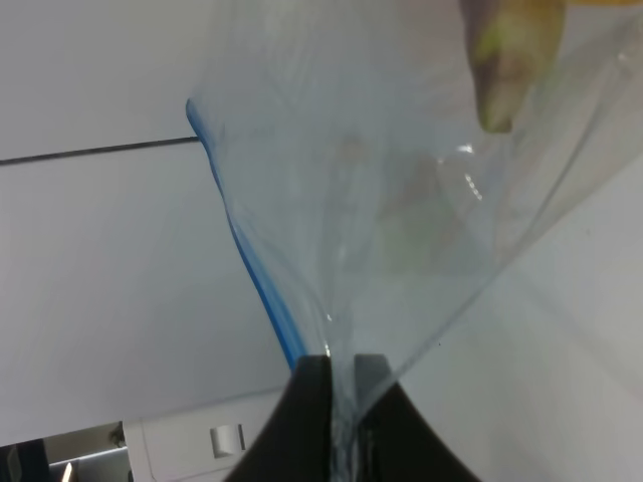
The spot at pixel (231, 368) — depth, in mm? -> approximately 837 mm
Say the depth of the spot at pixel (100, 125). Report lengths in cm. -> approximately 67.1 cm
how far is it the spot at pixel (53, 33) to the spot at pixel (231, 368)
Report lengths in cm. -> approximately 46.2 cm
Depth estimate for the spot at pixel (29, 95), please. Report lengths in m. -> approximately 0.641 m
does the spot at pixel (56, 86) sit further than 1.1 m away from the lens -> no
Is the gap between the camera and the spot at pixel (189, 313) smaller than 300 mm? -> no
